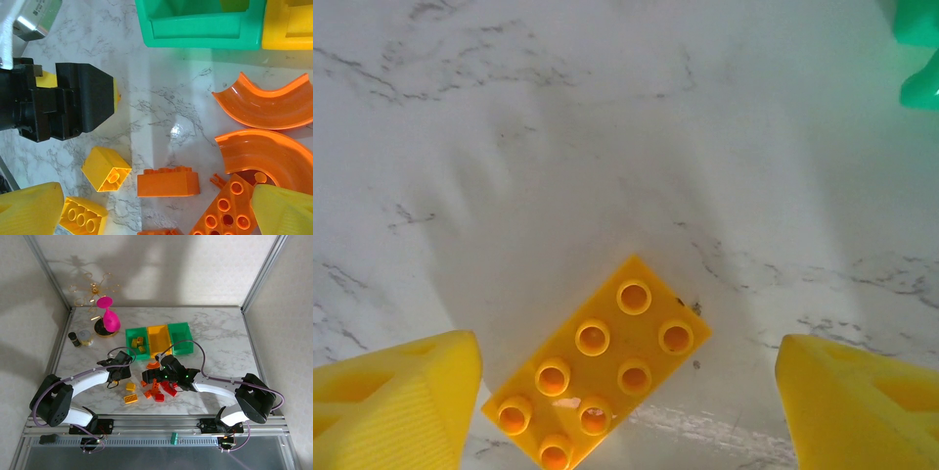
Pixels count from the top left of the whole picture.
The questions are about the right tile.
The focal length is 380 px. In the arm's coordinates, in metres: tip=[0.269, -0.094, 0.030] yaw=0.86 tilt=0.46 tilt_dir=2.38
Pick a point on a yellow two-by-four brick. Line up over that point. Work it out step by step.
Yellow two-by-four brick: at (597, 377)
Where the gripper would land: (627, 335)
Offset right in the image: about -0.009 m
Offset up in the image: about -0.013 m
Image right, in the arm's axes = (cos(yaw), sin(yaw)) = (cos(0.86), sin(0.86)) = (0.652, 0.758)
Image up, in the arm's axes = (-sin(yaw), cos(yaw)) = (-0.758, 0.652)
Move = offset right * image right + offset up * image up = -0.009 * (0.652, 0.758) + (-0.013) * (-0.758, 0.652) = (0.004, -0.015) m
New position = tip + move = (0.269, -0.094) + (0.004, -0.015) = (0.273, -0.109) m
Length of the move = sqrt(0.004^2 + (-0.015)^2) = 0.016 m
Already lined up (within 0.02 m)? 0.016 < 0.02, so yes
